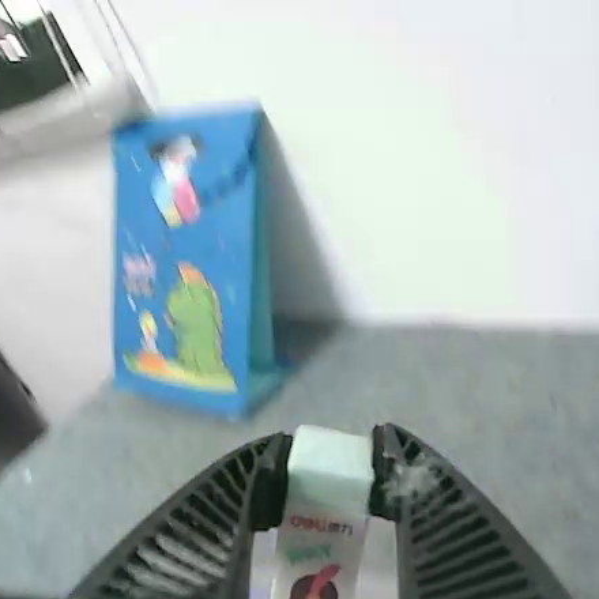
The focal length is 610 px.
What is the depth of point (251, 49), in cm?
48.8
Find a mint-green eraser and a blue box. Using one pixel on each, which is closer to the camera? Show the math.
Mint-green eraser: pixel (326, 479), depth ≈ 11.5 cm
Blue box: pixel (196, 259), depth ≈ 55.8 cm
Depths: 11.5 < 55.8
Closer to the camera: mint-green eraser
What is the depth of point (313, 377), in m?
0.560
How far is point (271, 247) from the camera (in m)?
0.614
